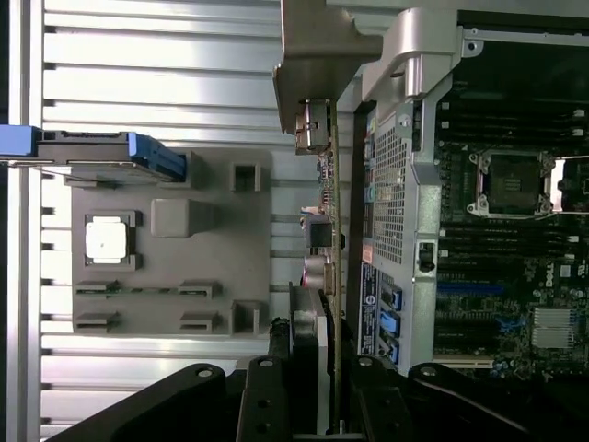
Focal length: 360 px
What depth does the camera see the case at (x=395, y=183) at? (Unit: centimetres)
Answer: Somewhere near 29.1 cm.
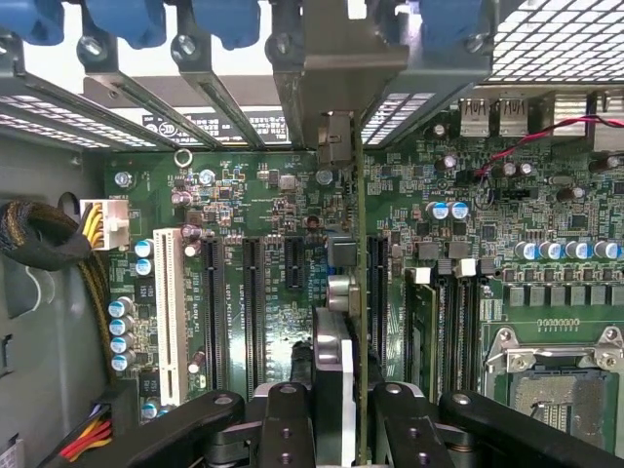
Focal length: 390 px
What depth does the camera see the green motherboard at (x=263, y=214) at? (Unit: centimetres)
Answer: Somewhere near 19.1 cm.
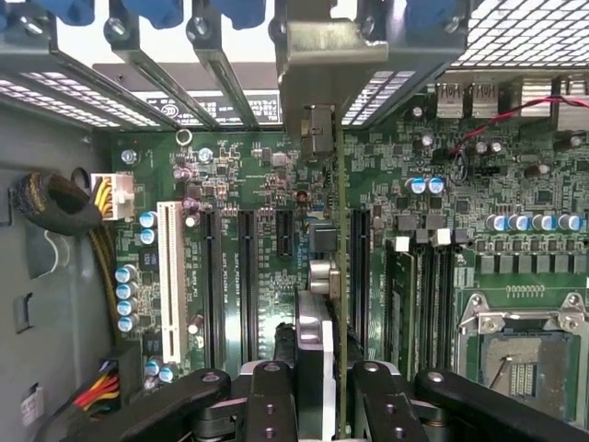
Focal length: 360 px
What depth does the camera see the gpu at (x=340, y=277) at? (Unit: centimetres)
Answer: Somewhere near 12.0 cm.
